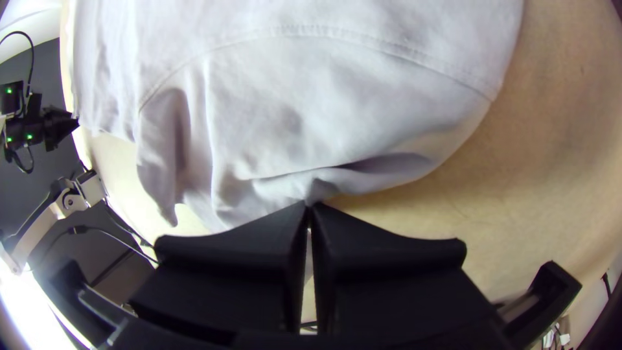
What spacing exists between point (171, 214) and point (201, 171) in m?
0.040

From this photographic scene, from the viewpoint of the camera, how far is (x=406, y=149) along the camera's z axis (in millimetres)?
78

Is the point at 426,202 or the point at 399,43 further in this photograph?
the point at 426,202

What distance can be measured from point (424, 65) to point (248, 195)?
106 mm

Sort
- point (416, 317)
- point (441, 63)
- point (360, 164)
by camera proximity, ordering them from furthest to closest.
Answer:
point (360, 164) → point (441, 63) → point (416, 317)

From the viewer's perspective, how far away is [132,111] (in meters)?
0.135

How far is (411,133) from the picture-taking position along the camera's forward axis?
74 millimetres

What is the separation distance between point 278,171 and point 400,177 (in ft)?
0.179

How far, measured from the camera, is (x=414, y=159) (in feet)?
0.262

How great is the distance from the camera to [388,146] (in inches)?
3.12

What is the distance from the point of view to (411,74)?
66 mm

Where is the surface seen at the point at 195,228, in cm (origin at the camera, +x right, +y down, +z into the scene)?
(-10.4, 7.3, 17.3)

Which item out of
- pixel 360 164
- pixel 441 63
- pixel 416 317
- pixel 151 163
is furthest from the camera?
pixel 151 163

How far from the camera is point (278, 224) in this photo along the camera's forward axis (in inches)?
2.67

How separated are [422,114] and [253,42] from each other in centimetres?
7.0

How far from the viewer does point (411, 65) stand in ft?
0.212

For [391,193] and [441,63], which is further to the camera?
[391,193]

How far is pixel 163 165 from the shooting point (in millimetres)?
115

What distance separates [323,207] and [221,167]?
59mm

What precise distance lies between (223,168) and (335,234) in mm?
76

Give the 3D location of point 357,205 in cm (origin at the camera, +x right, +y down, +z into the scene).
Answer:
(2.3, 2.7, 10.2)

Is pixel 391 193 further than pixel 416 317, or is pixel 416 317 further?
pixel 391 193

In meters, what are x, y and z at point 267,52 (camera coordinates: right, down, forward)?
(-0.017, -0.038, 0.081)
